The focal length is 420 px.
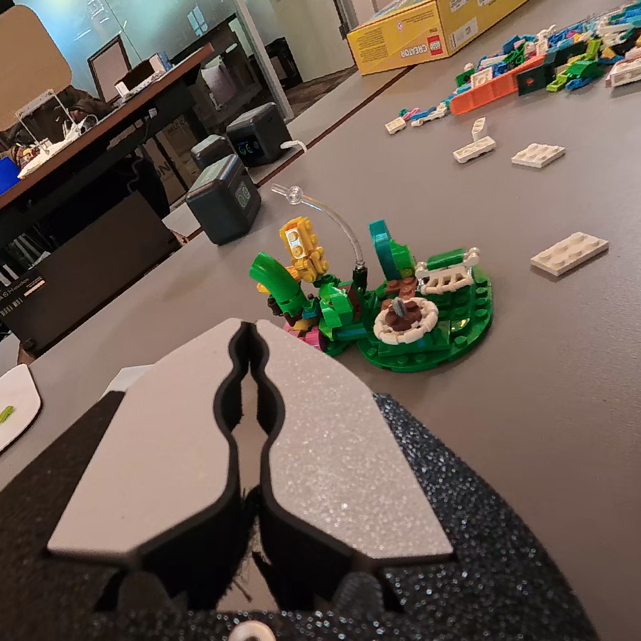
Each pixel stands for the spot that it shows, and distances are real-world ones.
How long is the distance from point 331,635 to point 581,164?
29.6cm

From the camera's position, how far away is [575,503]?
13.9cm

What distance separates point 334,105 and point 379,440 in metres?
0.656

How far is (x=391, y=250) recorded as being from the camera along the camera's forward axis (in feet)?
0.751

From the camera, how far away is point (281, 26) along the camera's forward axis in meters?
4.853

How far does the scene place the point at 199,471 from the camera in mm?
72

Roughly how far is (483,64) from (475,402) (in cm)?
38.0

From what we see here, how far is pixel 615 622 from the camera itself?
0.376 feet

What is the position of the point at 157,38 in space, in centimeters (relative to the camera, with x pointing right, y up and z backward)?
(-133.1, 223.9, -340.4)

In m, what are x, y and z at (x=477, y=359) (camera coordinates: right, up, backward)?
(0.065, -0.018, -0.196)

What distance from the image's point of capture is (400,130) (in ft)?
1.476

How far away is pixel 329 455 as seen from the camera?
0.261 ft

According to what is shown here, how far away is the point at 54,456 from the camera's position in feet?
0.228

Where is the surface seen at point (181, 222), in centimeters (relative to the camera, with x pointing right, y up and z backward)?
(-19.6, 13.3, -57.3)

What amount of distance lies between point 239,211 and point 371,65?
1.313 ft

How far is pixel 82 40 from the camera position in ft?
10.185
